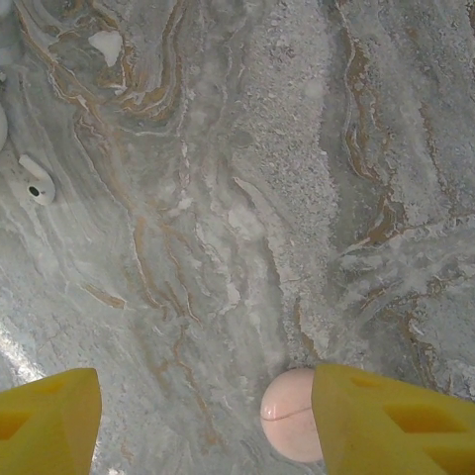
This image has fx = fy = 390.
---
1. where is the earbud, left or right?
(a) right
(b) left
(b)
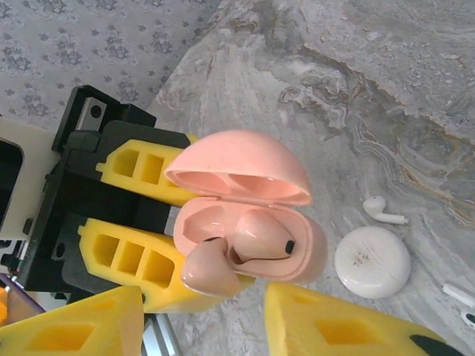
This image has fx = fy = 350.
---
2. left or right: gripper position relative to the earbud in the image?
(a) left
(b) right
(a)
